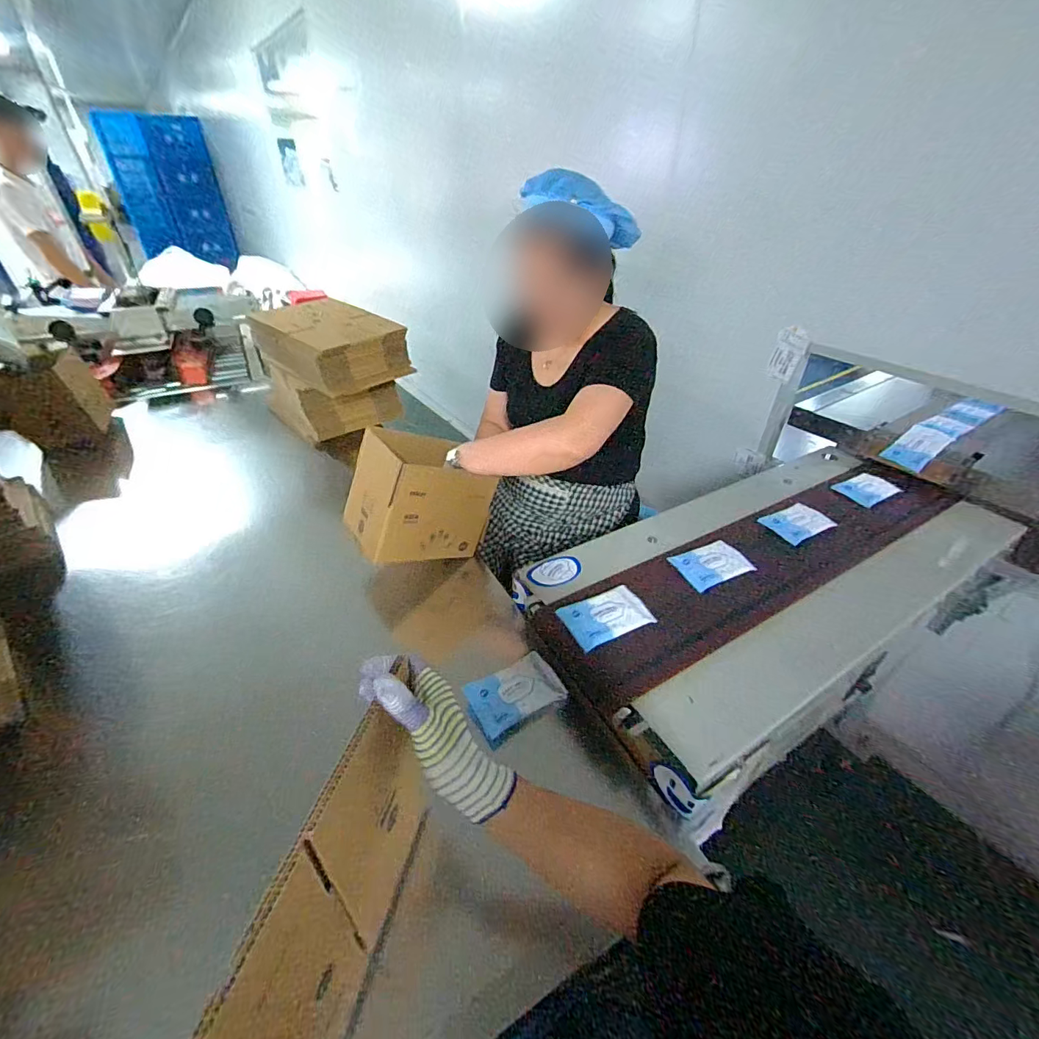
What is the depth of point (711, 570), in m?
0.855
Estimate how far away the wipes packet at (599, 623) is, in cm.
74.0
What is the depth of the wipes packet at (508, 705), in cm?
70.5
